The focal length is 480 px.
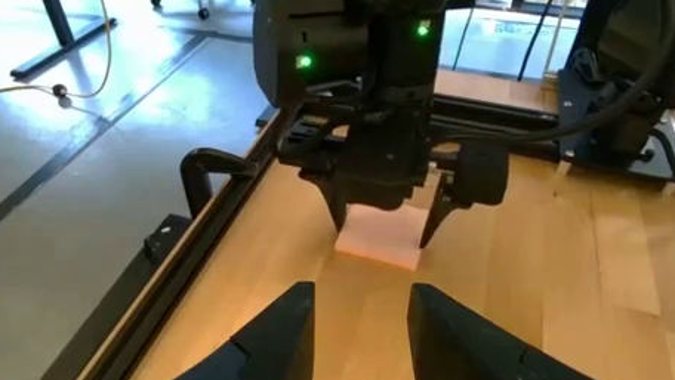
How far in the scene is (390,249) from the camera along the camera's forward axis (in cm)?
44.2

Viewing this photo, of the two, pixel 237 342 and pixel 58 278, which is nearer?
pixel 237 342

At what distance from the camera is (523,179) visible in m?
0.525

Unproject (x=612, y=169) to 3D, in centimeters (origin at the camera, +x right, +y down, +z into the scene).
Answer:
(28.7, -2.1, 51.3)

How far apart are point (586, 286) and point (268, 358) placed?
0.421m

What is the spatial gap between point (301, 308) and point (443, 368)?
0.089ft

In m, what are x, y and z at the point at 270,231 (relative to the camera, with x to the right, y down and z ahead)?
(-0.065, 0.040, 0.454)

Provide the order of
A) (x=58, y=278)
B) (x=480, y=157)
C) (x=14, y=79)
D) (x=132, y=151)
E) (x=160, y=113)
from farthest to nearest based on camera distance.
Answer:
(x=14, y=79) → (x=160, y=113) → (x=132, y=151) → (x=58, y=278) → (x=480, y=157)

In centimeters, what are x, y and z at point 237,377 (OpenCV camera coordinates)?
(-1.3, 2.5, 6.1)

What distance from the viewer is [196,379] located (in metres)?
0.061

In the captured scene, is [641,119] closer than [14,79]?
Yes

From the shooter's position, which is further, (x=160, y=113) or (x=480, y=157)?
(x=160, y=113)

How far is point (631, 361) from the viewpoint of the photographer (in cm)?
36.3

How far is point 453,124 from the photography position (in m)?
0.580

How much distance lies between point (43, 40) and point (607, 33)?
291.8cm

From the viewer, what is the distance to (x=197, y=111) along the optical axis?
2.137 meters

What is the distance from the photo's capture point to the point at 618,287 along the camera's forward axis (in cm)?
41.7

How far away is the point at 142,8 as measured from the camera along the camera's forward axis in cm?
298.1

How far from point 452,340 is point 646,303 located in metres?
0.414

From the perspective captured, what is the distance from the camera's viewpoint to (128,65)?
7.997 feet

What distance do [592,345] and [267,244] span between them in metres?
0.282

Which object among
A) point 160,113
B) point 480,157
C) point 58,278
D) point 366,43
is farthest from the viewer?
point 160,113

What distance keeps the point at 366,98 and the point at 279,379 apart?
0.310 meters
